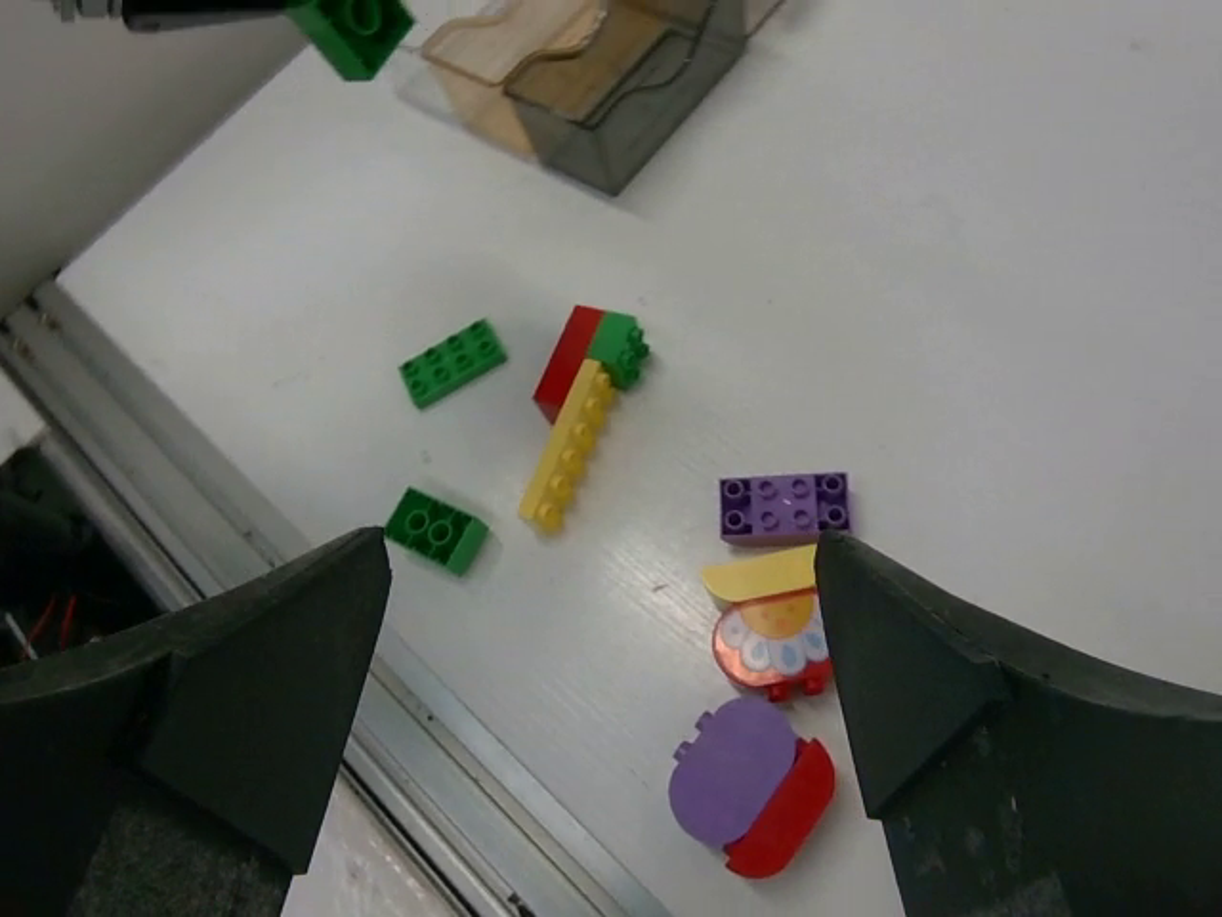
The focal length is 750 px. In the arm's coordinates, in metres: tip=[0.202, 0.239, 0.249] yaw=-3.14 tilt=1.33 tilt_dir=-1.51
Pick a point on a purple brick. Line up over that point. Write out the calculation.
Purple brick: pixel (774, 511)
Going straight down, the gripper lands at: (725, 698)
Error right in the image ≈ 0.027 m
Error up in the image ≈ 0.089 m
Image right, in the arm's axes = (cos(yaw), sin(yaw)) = (cos(-3.14), sin(-3.14)) = (-1.000, -0.002)
Image up, in the arm's axes = (-sin(yaw), cos(yaw)) = (0.002, -1.000)
Move = error right × image right + error up × image up = 0.027 × (-1.000, -0.002) + 0.089 × (0.002, -1.000) = (-0.027, -0.089) m
Target = tip + move = (0.202, 0.239) + (-0.027, -0.089) = (0.175, 0.150) m
Length of the move = √((-0.027)² + (-0.089)²) = 0.093 m
Lined up before moving (within 0.02 m)? 0.093 ≥ 0.02, so no
